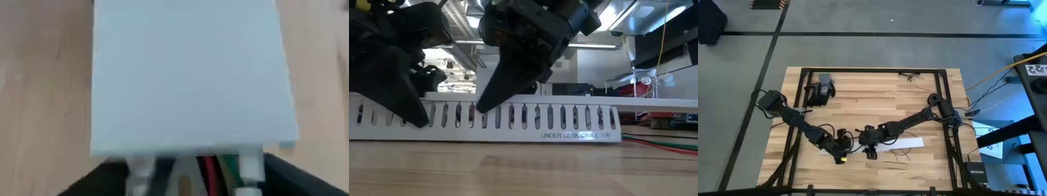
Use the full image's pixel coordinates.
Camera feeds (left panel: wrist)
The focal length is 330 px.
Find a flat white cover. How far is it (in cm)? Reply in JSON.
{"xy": [185, 41], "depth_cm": 8.4}
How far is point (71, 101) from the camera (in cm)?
13.9
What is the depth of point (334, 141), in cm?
13.9
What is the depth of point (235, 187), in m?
0.098
